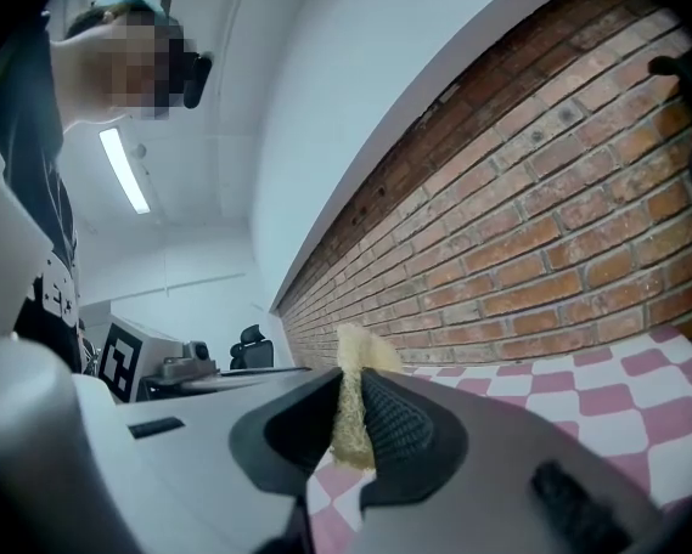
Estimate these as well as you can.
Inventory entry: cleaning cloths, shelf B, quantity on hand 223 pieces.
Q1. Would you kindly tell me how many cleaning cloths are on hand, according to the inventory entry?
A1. 223 pieces

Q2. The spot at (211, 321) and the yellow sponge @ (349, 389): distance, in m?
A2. 2.98 m

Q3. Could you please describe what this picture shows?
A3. A gripper holds a yellowish, spongy-looking piece above a pink-and-white checkered surface beside a brick wall, with a person standing at the left and an office-like room behind.

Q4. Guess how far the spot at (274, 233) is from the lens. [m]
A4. 1.44 m

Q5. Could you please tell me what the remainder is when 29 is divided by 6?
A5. The remainder is 5.

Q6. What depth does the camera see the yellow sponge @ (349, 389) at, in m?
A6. 0.10 m

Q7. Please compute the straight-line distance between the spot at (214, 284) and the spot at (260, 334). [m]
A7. 1.40 m

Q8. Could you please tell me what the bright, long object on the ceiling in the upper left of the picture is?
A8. It is a lit ceiling light.

